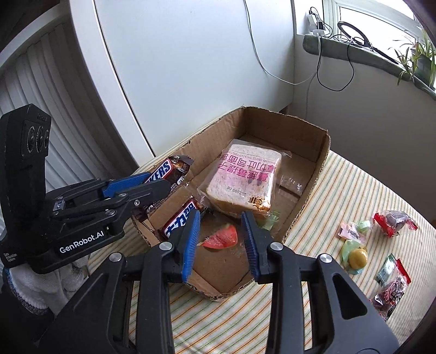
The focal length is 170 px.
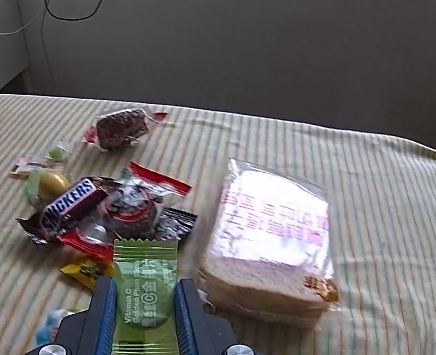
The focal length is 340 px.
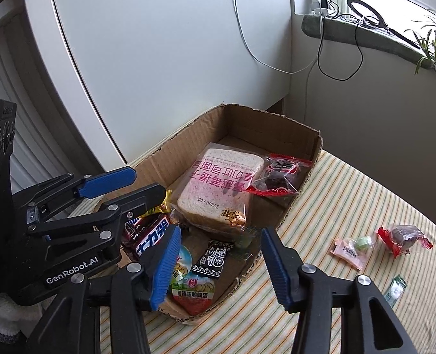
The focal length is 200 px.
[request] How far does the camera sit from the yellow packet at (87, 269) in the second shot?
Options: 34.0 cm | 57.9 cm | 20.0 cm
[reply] 20.0 cm
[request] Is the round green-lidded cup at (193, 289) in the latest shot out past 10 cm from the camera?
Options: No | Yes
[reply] Yes
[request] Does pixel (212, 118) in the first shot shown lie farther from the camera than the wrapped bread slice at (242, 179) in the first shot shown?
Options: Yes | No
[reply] Yes
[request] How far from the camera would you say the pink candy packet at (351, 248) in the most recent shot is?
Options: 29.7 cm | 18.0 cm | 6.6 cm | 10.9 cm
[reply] 18.0 cm
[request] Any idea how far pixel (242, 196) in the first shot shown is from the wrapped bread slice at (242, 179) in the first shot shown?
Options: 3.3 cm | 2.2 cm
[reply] 2.2 cm
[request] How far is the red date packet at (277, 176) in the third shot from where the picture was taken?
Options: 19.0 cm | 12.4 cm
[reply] 19.0 cm
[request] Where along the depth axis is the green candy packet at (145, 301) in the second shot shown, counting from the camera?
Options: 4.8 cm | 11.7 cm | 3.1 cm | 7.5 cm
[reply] 11.7 cm
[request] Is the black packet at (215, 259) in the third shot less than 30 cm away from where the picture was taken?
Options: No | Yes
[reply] Yes
